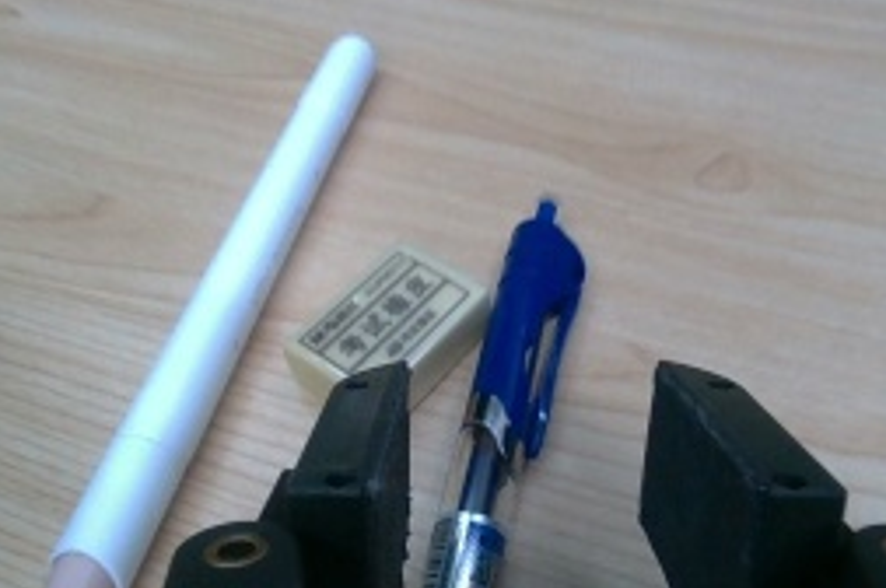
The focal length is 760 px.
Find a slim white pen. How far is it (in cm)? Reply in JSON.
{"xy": [211, 327], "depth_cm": 14.0}
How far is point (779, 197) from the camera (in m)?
0.169
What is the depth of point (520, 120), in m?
0.186
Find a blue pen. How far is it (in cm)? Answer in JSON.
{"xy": [485, 502], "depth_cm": 12.0}
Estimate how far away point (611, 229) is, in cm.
16.5
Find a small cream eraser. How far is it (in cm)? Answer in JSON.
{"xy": [390, 316], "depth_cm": 13.7}
